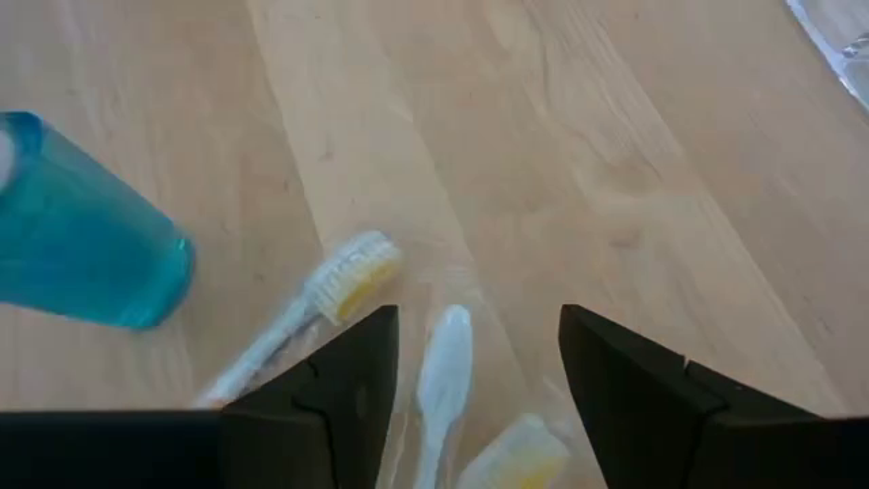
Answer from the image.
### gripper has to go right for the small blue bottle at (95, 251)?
Nope

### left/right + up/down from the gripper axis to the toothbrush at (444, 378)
0.8 cm to the left; 2.8 cm down

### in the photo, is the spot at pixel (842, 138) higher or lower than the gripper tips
Higher

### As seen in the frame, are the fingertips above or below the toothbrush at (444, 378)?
Above

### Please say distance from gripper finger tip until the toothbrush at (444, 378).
3.3 cm

